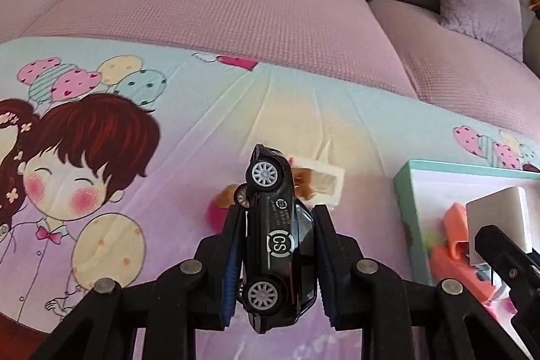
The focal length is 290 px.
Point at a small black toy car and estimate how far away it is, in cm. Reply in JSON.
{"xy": [280, 279], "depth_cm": 8.7}
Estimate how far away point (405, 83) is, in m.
0.45
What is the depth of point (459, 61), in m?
0.52
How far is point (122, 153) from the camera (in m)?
0.23
